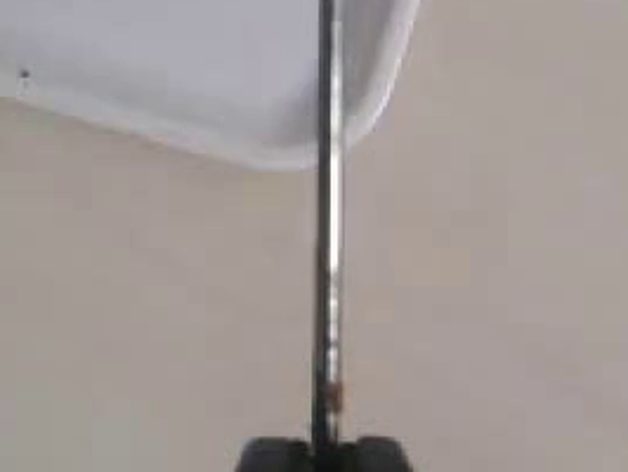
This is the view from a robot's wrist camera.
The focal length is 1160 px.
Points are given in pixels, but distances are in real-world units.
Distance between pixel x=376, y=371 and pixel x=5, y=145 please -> ~11.9 cm
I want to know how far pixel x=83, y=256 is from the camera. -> ~32.0 cm
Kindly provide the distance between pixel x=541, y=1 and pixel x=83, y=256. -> ~14.1 cm
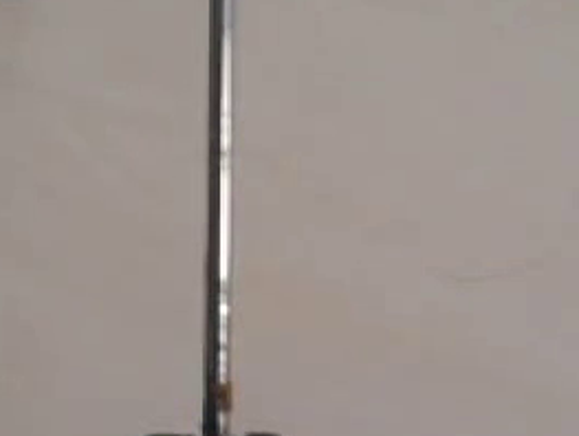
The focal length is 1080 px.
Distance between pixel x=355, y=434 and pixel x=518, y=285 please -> ~6.3 cm
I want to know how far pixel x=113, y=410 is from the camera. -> ~30.9 cm
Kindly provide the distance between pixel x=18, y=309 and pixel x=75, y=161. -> ~4.5 cm
